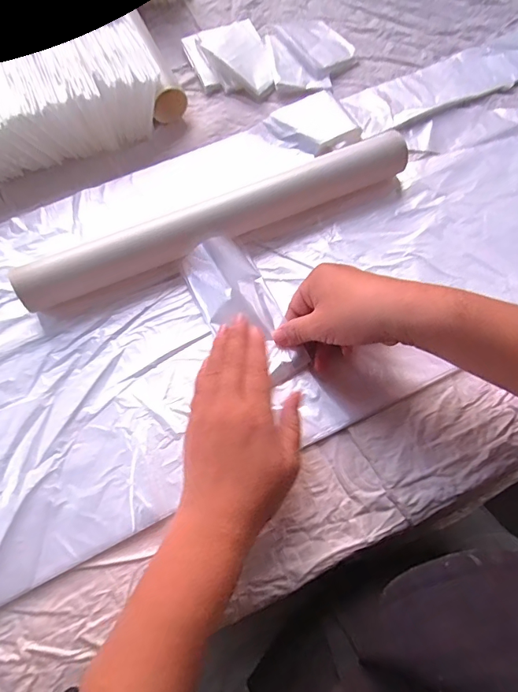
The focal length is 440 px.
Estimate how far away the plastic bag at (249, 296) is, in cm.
37.0
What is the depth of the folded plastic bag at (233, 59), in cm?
47.8
